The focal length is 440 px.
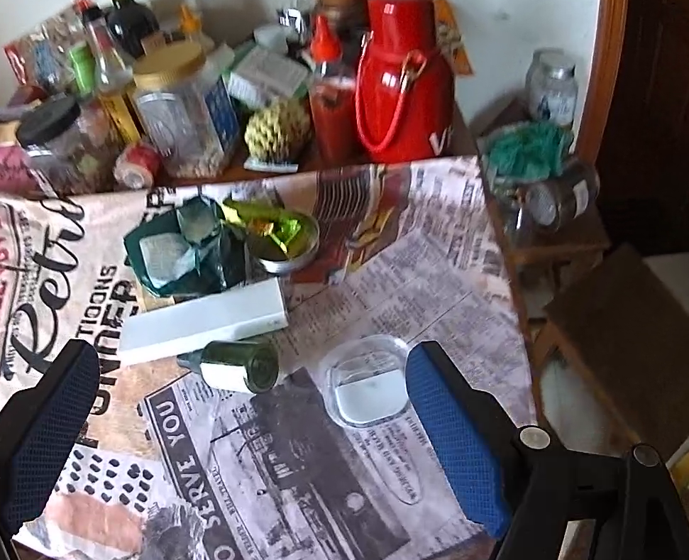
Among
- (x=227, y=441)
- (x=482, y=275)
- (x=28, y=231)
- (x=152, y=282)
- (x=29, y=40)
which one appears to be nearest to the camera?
(x=227, y=441)

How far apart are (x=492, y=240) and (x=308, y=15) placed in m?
0.45

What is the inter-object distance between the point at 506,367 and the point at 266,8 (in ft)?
2.10

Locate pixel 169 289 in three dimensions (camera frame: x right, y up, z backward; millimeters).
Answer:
(-150, -10, -357)

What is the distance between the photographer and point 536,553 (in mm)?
58

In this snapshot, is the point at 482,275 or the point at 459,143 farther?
the point at 459,143

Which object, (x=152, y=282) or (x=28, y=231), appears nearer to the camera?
(x=152, y=282)

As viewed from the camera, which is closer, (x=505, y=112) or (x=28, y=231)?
(x=28, y=231)

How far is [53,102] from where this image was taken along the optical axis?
1.393ft

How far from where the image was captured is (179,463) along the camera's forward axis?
0.31 meters

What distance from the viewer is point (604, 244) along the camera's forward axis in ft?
2.40

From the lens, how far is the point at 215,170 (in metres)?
0.51

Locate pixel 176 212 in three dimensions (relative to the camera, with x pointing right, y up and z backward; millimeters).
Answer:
(-169, 67, -414)

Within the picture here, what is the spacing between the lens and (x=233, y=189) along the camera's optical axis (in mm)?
493

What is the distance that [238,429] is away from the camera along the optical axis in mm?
329

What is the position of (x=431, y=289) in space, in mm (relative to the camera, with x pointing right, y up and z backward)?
(79, -10, -393)

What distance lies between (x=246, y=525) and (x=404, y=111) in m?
0.38

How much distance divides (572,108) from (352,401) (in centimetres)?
68.0

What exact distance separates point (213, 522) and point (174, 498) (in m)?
0.04

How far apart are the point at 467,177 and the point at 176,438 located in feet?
1.21

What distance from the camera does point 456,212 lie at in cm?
44.4

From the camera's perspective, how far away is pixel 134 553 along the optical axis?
10.42 inches

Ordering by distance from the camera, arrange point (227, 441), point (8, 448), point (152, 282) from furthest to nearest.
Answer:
point (152, 282)
point (227, 441)
point (8, 448)
